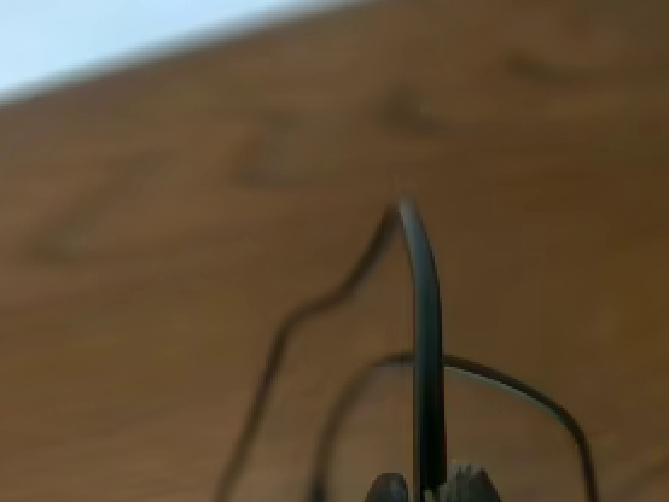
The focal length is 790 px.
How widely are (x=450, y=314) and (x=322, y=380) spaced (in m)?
0.08

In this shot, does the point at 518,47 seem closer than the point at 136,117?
Yes

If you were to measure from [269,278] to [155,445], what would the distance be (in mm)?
111

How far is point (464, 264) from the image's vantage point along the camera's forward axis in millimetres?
424

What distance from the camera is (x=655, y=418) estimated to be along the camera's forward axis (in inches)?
15.11

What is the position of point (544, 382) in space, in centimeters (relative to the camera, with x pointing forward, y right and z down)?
(40.1, 11.1, 6.9)

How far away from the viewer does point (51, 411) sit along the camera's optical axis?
46.3 centimetres

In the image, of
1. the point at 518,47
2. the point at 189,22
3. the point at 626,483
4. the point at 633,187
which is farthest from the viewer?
the point at 189,22

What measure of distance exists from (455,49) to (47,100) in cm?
25.5

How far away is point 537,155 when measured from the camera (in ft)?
1.40

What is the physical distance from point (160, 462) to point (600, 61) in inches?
13.03

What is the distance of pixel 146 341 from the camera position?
0.46 meters

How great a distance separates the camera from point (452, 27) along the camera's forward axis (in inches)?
17.85

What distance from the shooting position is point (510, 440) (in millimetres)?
399

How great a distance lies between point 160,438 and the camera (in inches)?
17.51

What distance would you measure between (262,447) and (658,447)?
0.682 feet

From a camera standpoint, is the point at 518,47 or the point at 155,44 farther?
the point at 155,44

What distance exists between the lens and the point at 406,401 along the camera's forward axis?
0.42 metres

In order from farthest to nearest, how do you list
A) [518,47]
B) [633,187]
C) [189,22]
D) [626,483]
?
[189,22]
[518,47]
[633,187]
[626,483]

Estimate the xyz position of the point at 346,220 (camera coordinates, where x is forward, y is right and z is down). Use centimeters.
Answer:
(44.5, 0.8, -1.7)

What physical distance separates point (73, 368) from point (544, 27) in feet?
1.09

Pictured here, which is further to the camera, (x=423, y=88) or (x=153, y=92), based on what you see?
(x=153, y=92)

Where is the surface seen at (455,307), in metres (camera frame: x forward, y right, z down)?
(0.420, 0.066, 0.031)
